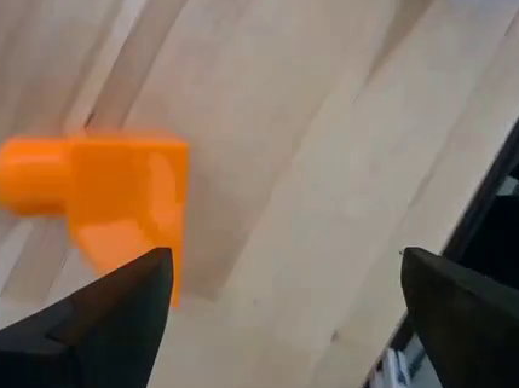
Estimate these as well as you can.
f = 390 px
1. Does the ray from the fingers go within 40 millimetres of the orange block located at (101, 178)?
no
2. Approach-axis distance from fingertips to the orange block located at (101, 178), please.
23 millimetres
